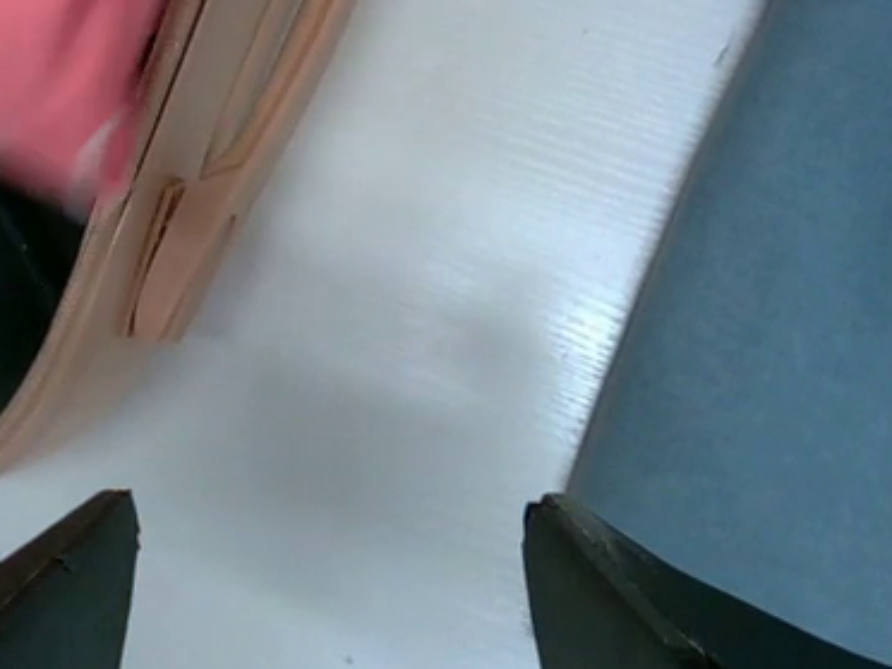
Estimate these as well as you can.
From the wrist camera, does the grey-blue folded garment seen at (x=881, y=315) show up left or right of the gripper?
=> Right.
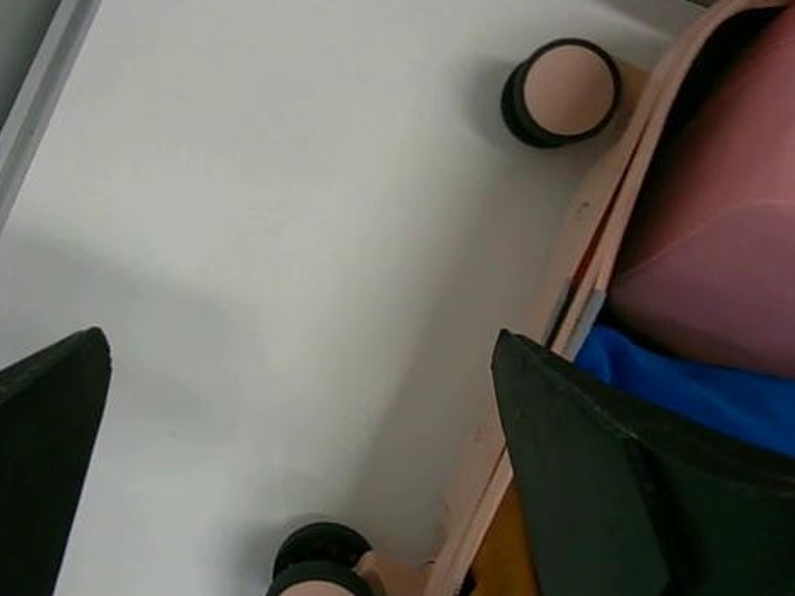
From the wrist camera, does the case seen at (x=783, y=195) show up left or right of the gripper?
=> Right.
